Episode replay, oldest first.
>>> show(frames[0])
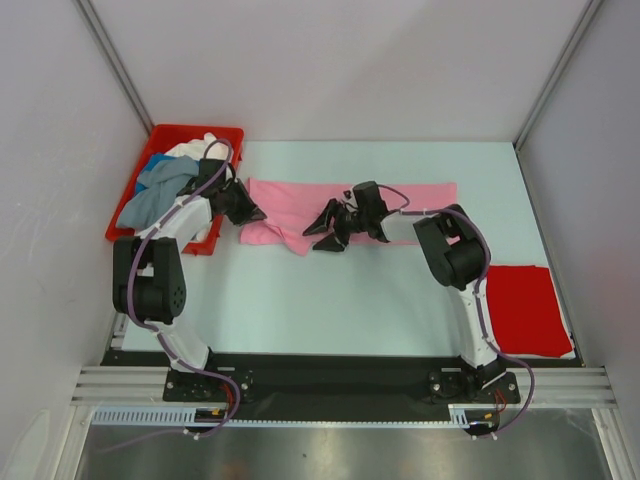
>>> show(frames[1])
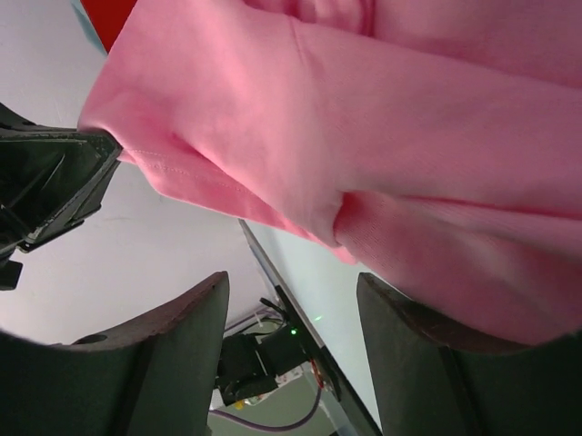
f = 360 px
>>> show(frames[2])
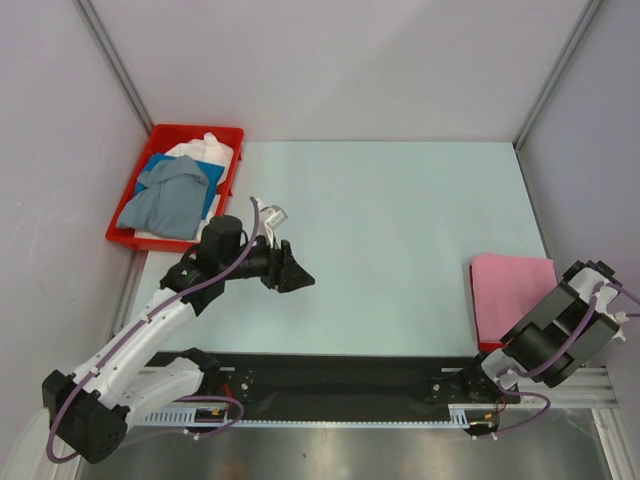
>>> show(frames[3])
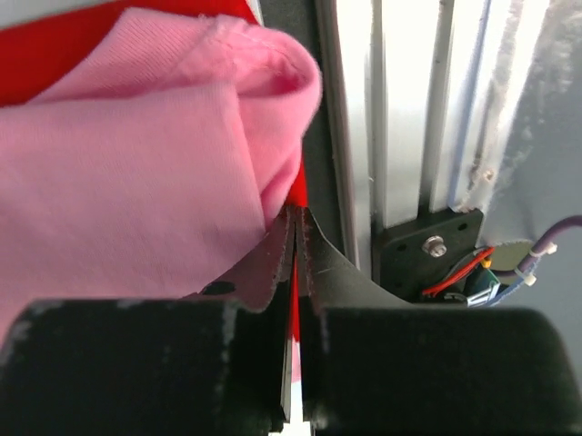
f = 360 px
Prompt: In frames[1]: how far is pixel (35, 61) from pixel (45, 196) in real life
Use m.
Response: 0.406 m

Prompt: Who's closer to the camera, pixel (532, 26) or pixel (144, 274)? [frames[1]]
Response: pixel (532, 26)

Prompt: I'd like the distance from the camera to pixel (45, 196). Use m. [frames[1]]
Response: 0.224 m

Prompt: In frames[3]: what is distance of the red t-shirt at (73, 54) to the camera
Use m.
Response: 0.105 m

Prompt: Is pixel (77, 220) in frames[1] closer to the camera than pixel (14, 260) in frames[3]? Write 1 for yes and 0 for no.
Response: 0

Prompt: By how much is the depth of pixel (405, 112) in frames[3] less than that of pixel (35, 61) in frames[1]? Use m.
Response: 0.342 m

